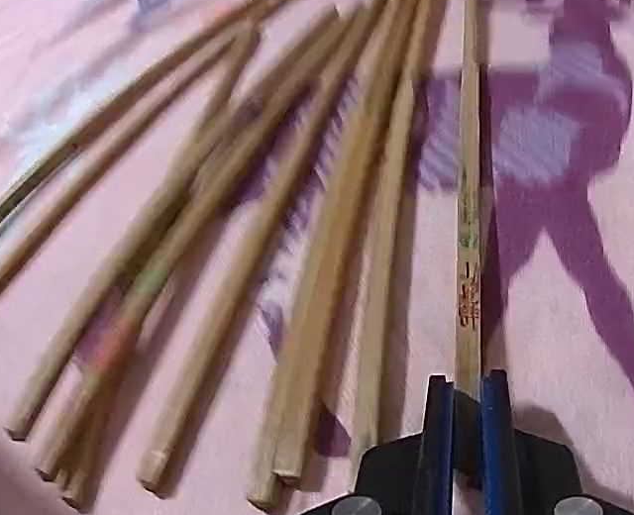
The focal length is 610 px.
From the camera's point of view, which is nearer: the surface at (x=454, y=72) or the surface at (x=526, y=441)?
the surface at (x=526, y=441)

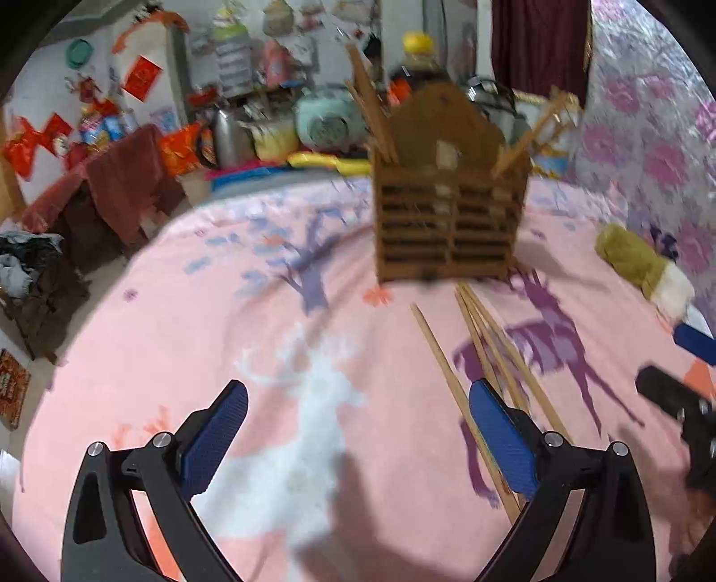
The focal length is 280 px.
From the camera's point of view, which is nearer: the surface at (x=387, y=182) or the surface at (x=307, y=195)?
the surface at (x=387, y=182)

